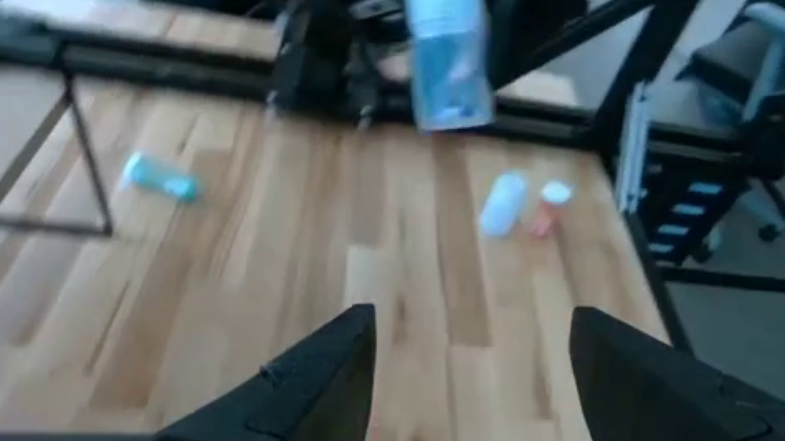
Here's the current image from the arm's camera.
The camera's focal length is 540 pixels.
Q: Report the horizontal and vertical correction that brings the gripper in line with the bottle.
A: 0.005 m to the left and 0.052 m up
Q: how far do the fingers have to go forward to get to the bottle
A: 0.128 m
